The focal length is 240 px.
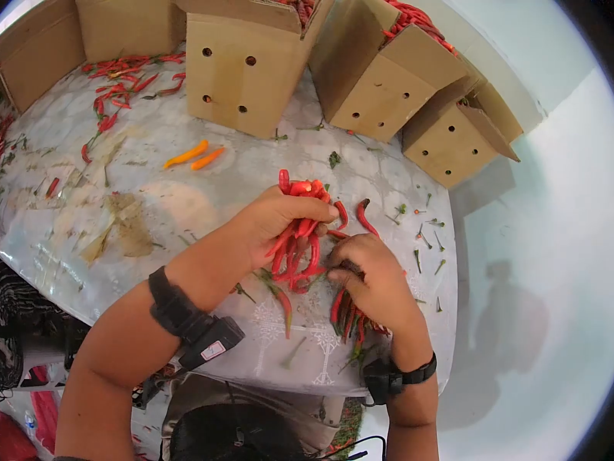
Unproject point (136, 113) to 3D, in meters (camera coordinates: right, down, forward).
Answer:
(-0.285, -0.206, 0.287)

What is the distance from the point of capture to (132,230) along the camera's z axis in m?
0.224

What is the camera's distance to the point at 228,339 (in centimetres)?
19.7

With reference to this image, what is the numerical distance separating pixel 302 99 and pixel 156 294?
43.2cm

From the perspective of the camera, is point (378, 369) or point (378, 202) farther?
point (378, 202)

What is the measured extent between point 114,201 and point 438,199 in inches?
23.68

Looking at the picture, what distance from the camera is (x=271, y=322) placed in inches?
10.22

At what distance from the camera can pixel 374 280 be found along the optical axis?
9.60 inches

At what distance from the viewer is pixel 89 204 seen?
0.218m

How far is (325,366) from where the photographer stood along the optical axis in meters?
0.263

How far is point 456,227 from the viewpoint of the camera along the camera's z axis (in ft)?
2.611

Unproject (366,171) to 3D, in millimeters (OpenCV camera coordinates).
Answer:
(110, -106, 411)

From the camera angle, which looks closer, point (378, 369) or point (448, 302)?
point (378, 369)

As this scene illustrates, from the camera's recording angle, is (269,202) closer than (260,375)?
Yes

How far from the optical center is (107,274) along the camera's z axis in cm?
20.3

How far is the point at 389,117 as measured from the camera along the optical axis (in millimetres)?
400

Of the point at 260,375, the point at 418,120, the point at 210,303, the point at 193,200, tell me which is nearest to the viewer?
the point at 210,303

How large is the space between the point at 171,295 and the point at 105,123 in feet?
1.042

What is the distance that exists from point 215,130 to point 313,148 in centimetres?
16.6

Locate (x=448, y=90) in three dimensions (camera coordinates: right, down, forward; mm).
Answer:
(260, -249, 309)

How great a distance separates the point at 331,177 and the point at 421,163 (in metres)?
0.255

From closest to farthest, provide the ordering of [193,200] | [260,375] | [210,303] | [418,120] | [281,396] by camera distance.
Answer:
1. [210,303]
2. [260,375]
3. [193,200]
4. [281,396]
5. [418,120]

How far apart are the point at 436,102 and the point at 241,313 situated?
46.7cm
